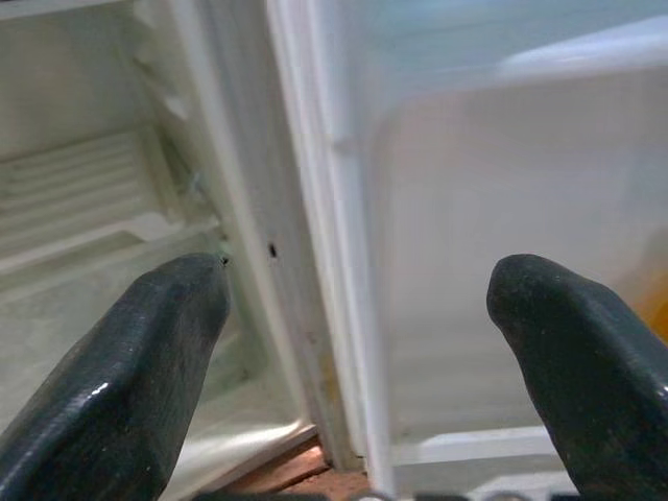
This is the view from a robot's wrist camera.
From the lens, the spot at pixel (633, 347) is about 6.0 cm away.
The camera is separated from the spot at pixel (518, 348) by 9.2 cm.
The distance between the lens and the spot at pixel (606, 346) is 6.3 cm.
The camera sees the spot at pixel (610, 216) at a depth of 26.3 cm.
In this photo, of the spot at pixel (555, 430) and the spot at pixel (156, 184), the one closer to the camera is the spot at pixel (555, 430).
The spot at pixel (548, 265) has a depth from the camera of 8.4 cm.
